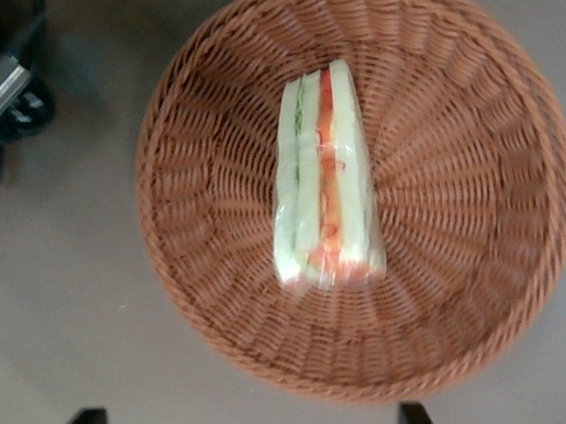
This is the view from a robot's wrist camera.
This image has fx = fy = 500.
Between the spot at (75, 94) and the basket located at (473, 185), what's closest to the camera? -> basket located at (473, 185)
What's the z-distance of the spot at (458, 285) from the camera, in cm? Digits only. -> 35.5
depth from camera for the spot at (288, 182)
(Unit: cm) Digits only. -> 28.7
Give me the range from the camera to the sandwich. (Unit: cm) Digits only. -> 27.8
